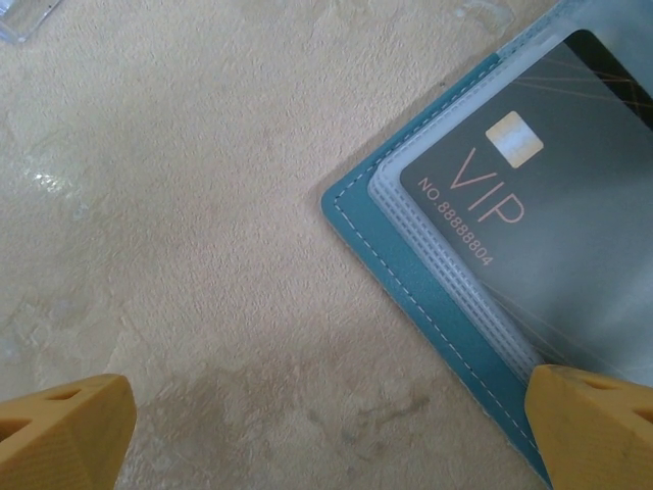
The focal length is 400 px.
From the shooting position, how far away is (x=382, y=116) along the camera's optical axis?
107 millimetres

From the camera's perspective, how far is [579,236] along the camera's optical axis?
0.09 m

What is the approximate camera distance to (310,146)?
0.11 m

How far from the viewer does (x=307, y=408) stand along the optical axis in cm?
10.4

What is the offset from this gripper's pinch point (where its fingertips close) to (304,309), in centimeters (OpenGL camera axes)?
(-0.6, 1.6, -1.2)

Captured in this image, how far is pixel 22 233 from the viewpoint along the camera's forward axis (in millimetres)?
116

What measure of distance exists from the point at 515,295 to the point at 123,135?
0.12 meters

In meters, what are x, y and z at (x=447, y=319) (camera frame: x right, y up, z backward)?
(0.030, -0.018, -0.096)

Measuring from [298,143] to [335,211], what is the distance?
0.89 inches

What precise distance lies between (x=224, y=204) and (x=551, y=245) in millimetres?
84

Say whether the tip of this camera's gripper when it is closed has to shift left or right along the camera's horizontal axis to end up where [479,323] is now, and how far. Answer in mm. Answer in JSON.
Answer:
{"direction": "right", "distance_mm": 37}

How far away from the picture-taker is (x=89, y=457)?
0.08 metres

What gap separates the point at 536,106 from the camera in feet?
0.31

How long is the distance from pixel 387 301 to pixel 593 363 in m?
0.05

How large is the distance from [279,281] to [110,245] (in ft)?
0.17

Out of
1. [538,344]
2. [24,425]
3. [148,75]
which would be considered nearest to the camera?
[24,425]

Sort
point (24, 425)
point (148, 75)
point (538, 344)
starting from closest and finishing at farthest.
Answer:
point (24, 425), point (538, 344), point (148, 75)

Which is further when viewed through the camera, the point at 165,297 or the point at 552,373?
the point at 165,297

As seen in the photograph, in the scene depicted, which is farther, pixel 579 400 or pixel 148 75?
pixel 148 75

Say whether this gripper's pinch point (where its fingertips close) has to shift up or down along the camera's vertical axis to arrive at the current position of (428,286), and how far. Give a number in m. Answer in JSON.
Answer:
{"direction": "up", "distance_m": 0.024}

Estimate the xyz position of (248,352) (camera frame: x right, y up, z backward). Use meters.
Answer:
(-0.020, -0.030, -0.107)

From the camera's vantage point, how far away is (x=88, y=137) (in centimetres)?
11.6

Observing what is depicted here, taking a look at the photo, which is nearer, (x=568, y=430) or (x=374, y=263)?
(x=568, y=430)

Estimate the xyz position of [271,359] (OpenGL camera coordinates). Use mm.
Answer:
(-13, -31, -106)

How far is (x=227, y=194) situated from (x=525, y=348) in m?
0.09

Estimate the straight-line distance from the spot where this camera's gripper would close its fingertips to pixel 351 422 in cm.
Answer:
1.6

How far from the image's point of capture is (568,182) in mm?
94
